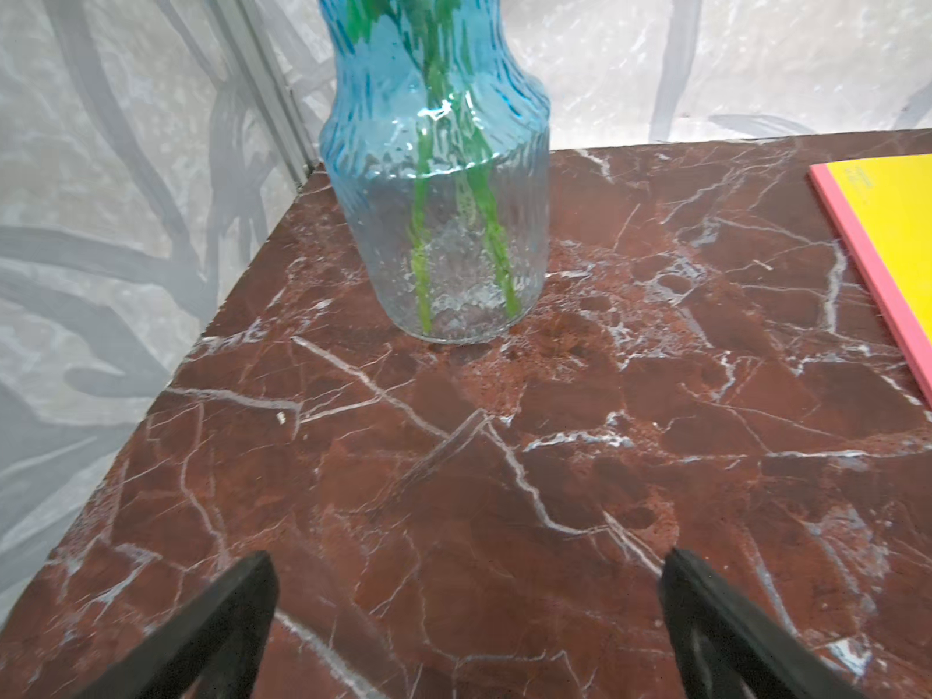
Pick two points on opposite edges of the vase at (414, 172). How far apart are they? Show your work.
Physical span ≈ 11.1 cm
Opposite edges: (327, 172), (547, 172)
Span in pixels = 547 - 327 = 220 px
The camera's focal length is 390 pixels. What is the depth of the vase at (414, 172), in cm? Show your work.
Depth = focal length * physical span / span in pixels = 390 * 11.1 / 220 = 19.7 cm
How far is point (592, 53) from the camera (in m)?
0.353
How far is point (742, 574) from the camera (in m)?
0.161
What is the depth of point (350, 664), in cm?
16.2
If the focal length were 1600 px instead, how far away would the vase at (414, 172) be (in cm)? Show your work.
Depth = focal length * physical span / span in pixels = 1600 * 11.1 / 220 = 80.7 cm
